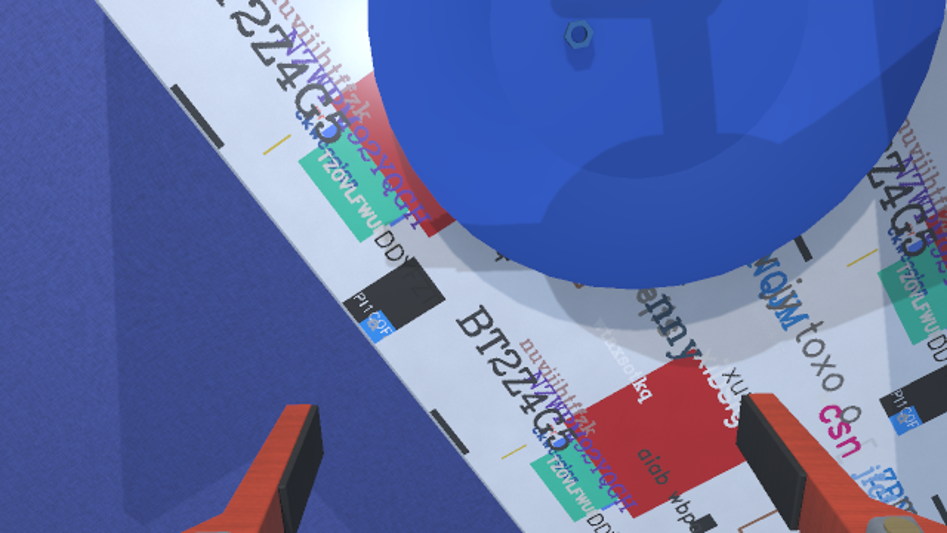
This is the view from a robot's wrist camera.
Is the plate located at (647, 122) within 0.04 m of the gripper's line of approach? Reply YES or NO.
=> NO
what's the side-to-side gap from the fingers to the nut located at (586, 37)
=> right: 0.03 m
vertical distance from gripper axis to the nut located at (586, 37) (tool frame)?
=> up: 0.07 m
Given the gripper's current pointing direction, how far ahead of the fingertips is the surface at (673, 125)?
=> 0.15 m
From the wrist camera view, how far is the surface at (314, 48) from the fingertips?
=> 0.19 m
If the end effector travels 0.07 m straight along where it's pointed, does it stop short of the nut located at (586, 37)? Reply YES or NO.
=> YES
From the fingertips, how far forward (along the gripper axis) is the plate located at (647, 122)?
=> 0.15 m
